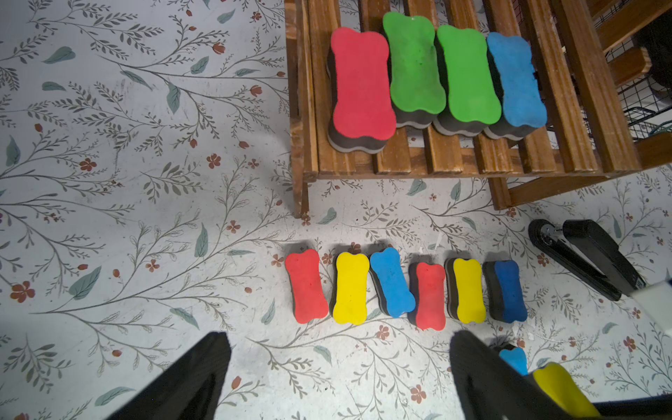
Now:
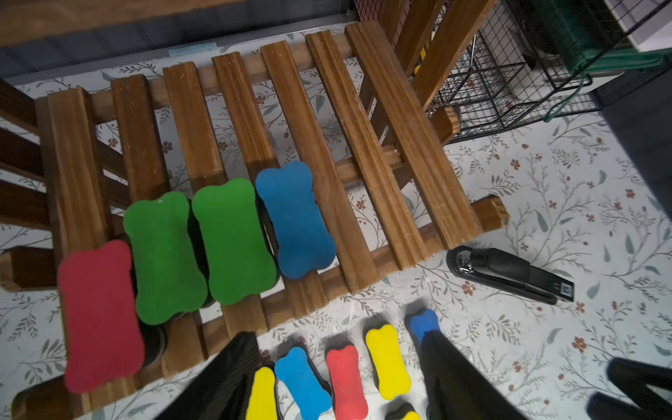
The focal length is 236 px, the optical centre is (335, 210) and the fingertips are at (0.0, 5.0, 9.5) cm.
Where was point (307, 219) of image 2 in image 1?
[525, 84]
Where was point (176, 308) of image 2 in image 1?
[421, 105]
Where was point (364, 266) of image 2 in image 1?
[545, 154]
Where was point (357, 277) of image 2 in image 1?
[538, 160]
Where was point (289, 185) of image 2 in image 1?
[512, 52]
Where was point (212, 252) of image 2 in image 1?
[452, 75]
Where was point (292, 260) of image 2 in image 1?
[513, 109]
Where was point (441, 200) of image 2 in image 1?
[611, 128]
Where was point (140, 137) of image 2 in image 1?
out of view
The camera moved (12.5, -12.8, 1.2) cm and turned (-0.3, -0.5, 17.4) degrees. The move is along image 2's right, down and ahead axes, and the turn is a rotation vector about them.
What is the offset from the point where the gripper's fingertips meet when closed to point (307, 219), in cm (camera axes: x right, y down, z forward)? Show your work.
Same point in image 1: (525, 84)
Lens distortion: small
With the camera's turn undone = (525, 84) rotated by (0.3, 0.5, -17.4) degrees = (482, 30)
Parallax in y = 30 - 219 = -189 px
Pixels from centre = 30 - 210 = -180 px
Depth = (focal length · move down - pixels from centre · move ahead) / parallax = (236 · (-12.8) - (-180) · 1.2) / (-189) = (-3020.8 - (-216)) / (-189) = -2804.8 / (-189) = 14.8 cm
Right of the camera = (x - centre x) · depth / focal length = (307 - 335) · 14.8 / 236 = -1.8 cm
Down from the camera = (y - centre y) · depth / focal length = (219 - 210) · 14.8 / 236 = 0.6 cm
From the fingertips = (right, down, depth) - fingertips = (-1.8, 0.6, 14.8) - (0.0, 5.0, 9.5) = (-1.8, -4.4, 5.3) cm
Would the fingertips close on that exact spot? no
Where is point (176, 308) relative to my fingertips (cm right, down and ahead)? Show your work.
Same point in image 1: (421, 105)
Lens distortion: small
With the camera's turn undone = (421, 105) rotated by (0.3, 0.5, -17.4) degrees = (388, 82)
Parallax in y = 82 - 308 = -226 px
Pixels from centre = 82 - 210 = -128 px
Depth = (focal length · move down - pixels from centre · move ahead) / parallax = (236 · (-12.8) - (-128) · 1.2) / (-226) = (-3020.8 - (-153.6)) / (-226) = -2867.2 / (-226) = 12.7 cm
Right of the camera ≈ -8.6 cm
Down from the camera ≈ 5.0 cm
From the fingertips = (right, down, depth) - fingertips = (-8.6, 5.0, 12.7) - (0.0, 5.0, 9.5) = (-8.6, 0.0, 3.2) cm
Would the fingertips close on that exact spot? no
